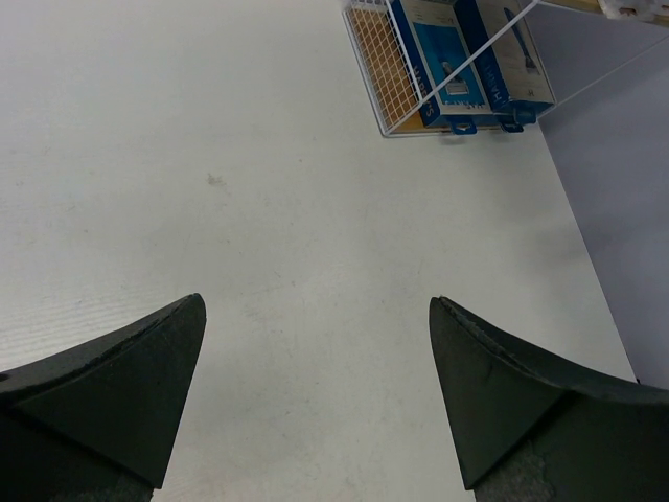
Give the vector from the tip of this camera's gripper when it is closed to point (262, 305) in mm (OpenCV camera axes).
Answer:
(-66, 34, 271)

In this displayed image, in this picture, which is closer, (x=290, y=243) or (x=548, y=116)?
(x=290, y=243)

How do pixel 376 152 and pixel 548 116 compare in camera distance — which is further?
pixel 548 116

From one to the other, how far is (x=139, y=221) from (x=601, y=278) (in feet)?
2.617

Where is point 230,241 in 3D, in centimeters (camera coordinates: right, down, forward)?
(-10.4, -1.5, 42.2)

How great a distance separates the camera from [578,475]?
0.062 m

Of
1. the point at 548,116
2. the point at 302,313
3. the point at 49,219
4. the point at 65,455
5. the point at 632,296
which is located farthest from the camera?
the point at 548,116

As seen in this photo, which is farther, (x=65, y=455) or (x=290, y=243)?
(x=290, y=243)

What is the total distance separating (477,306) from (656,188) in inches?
15.72

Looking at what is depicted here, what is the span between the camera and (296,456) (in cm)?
39.8

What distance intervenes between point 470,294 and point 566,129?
1.439 ft

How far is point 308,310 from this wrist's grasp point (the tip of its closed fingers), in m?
0.298

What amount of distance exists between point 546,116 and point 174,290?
0.764 m

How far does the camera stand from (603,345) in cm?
67.8

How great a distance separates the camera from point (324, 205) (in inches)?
19.16

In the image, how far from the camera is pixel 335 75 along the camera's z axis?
1.789ft

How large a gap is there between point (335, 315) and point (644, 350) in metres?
0.639

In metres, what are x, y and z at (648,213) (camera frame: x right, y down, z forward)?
(0.536, -0.071, 0.689)

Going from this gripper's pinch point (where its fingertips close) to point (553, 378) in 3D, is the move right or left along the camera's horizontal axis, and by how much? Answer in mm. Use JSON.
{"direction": "right", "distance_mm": 46}

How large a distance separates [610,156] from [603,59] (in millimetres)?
165

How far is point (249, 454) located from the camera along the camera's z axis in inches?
14.91

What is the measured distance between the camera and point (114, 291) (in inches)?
14.18

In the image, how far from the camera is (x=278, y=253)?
443 millimetres

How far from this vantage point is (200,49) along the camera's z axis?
460 millimetres

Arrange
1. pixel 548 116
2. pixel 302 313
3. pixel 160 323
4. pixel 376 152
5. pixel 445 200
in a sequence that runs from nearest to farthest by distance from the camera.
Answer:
1. pixel 160 323
2. pixel 302 313
3. pixel 376 152
4. pixel 445 200
5. pixel 548 116

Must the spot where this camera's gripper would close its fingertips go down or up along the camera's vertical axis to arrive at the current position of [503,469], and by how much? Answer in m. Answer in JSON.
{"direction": "down", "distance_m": 0.028}

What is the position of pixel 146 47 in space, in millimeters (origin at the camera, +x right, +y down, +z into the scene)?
(-196, -220, 430)
